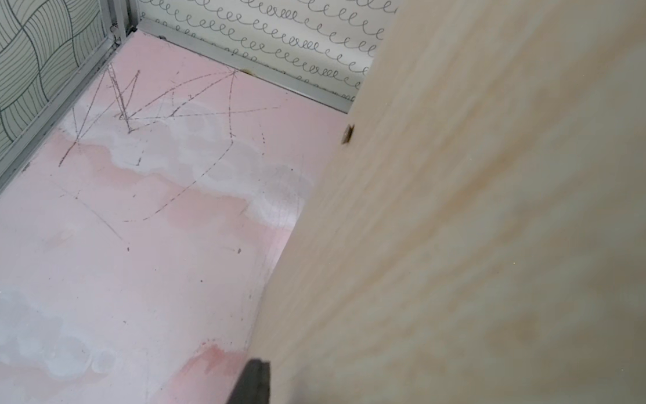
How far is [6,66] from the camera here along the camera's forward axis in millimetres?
350

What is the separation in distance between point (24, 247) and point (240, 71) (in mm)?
274

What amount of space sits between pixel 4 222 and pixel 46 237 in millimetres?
36

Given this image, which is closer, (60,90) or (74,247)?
(74,247)

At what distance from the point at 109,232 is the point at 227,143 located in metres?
0.139

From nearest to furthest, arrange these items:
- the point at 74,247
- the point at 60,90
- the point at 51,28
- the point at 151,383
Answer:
1. the point at 151,383
2. the point at 74,247
3. the point at 51,28
4. the point at 60,90

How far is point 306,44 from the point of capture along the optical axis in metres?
0.460

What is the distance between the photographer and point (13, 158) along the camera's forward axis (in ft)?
1.230

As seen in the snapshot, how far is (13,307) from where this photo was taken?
30.2 cm

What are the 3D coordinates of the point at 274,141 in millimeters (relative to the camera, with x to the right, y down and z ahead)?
(-54, -65, 430)

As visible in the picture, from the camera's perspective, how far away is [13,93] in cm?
37.0

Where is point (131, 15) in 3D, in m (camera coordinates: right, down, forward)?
(-0.243, -0.221, 0.467)

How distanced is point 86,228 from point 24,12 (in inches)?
7.94

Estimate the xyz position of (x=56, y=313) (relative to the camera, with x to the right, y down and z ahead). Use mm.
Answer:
(-208, 80, 308)

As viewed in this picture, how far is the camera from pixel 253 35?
466 millimetres

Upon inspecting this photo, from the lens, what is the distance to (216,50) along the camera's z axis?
47.8 centimetres

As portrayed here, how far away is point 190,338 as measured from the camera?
32.6cm

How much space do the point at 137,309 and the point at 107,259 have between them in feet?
0.163

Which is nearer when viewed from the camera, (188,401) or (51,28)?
(188,401)

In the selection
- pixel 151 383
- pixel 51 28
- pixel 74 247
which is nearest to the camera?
pixel 151 383

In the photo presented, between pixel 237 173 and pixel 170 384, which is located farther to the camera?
pixel 237 173

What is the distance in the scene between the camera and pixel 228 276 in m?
0.355

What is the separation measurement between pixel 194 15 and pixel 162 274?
0.991 ft
